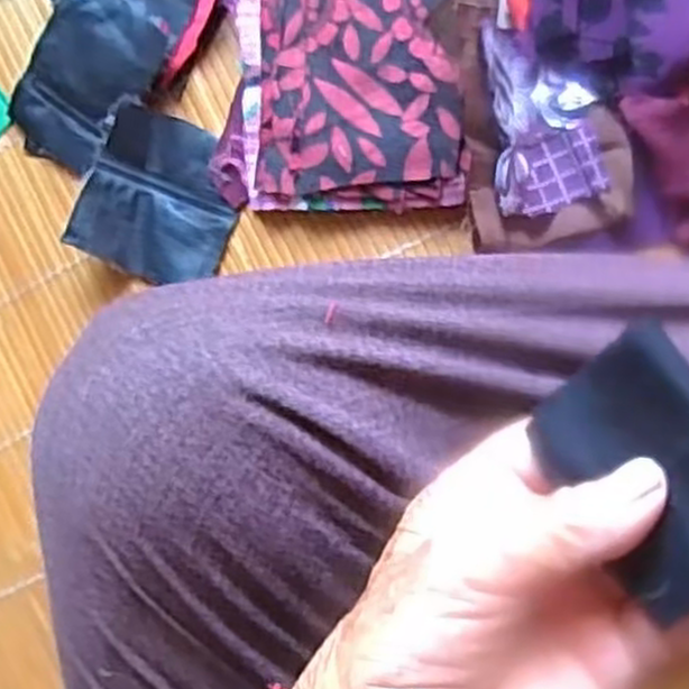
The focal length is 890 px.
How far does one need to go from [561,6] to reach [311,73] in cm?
11.5

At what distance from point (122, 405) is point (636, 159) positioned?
25.1 cm

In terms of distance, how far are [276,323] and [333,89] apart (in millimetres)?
167

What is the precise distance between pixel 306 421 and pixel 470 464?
0.163ft

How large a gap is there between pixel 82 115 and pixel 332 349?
0.232 meters

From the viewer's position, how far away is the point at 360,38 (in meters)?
0.402

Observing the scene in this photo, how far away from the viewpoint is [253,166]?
1.380 ft

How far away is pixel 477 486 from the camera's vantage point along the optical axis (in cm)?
24.5

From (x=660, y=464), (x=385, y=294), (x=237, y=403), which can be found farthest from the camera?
(x=385, y=294)

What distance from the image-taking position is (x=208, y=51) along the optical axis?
1.423 feet

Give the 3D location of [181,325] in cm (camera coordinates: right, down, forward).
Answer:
(-4.7, -0.5, 27.5)

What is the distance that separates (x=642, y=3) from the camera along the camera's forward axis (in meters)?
0.387

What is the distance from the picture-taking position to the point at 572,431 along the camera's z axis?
0.233 meters

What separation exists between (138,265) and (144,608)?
19.8 cm

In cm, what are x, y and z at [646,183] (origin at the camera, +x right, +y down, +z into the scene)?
(13.7, -7.3, 38.8)

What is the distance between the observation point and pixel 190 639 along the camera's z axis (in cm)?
28.0

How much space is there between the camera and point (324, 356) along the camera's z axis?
0.894 ft

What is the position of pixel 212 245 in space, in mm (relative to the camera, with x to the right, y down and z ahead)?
(-59, -46, 429)

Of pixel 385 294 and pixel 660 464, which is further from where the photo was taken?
pixel 385 294

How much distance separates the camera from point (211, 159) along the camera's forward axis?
427 mm

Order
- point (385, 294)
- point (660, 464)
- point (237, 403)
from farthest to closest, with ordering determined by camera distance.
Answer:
1. point (385, 294)
2. point (237, 403)
3. point (660, 464)
